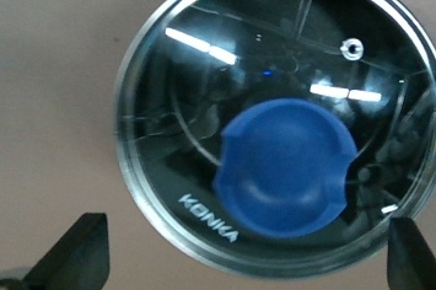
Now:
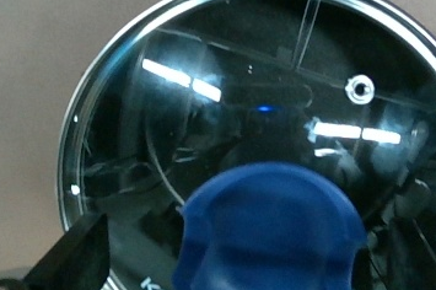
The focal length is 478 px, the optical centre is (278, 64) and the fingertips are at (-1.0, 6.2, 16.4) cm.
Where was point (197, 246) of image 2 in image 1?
[233, 160]
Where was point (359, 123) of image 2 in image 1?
[347, 82]
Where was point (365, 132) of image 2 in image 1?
[351, 91]
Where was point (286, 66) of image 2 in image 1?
[288, 35]
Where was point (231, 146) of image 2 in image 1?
[245, 97]
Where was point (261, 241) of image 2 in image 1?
[279, 157]
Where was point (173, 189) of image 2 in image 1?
[192, 136]
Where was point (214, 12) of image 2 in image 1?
out of view
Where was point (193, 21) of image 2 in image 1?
out of view
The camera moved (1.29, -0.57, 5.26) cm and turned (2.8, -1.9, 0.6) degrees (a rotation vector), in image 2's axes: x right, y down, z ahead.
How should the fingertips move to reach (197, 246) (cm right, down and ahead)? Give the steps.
In image 1: (233, 160)
Lens distortion: small
Corrected for the turn = (233, 160) rotated by (-2.8, 1.9, -0.6) degrees = (250, 185)
Parallax in y = 185 − 246 = -61 px
Pixels from centre = 185 − 64 = 121 px
Depth = (focal length × move down − pixels from centre × move ahead) ÷ parallax = (478 × (-0.57) − 121 × 5.26) ÷ (-61) = (-272.46 − 636.46) ÷ (-61) = -908.92 ÷ (-61) = 14.9 cm
Right of the camera = (x − centre x) × depth ÷ focal length = (197 − 278) × 14.9 ÷ 478 = -2.5 cm
Down from the camera = (y − centre y) × depth ÷ focal length = (246 − 64) × 14.9 ÷ 478 = 5.7 cm
Offset = (right, down, depth) − fingertips = (-2.5, 5.7, 14.9) − (-1.0, 6.2, 16.4) = (-1.5, -0.5, -1.5) cm
Would the fingertips close on that exact spot? yes
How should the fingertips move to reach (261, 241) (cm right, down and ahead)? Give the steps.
In image 1: (279, 157)
Lens distortion: small
Corrected for the turn = (279, 157) rotated by (-2.8, 1.9, -0.6) degrees = (296, 181)
Parallax in y = 181 − 241 = -60 px
Pixels from centre = 181 − 64 = 117 px
Depth = (focal length × move down − pixels from centre × move ahead) ÷ parallax = (478 × (-0.57) − 117 × 5.26) ÷ (-60) = (-272.46 − 615.42) ÷ (-60) = -887.88 ÷ (-60) = 14.8 cm
Right of the camera = (x − centre x) × depth ÷ focal length = (261 − 278) × 14.8 ÷ 478 = -0.5 cm
Down from the camera = (y − centre y) × depth ÷ focal length = (241 − 64) × 14.8 ÷ 478 = 5.5 cm
Offset = (right, down, depth) − fingertips = (-0.5, 5.5, 14.8) − (-1.0, 6.2, 16.4) = (0.5, -0.7, -1.6) cm
Would the fingertips close on that exact spot? yes
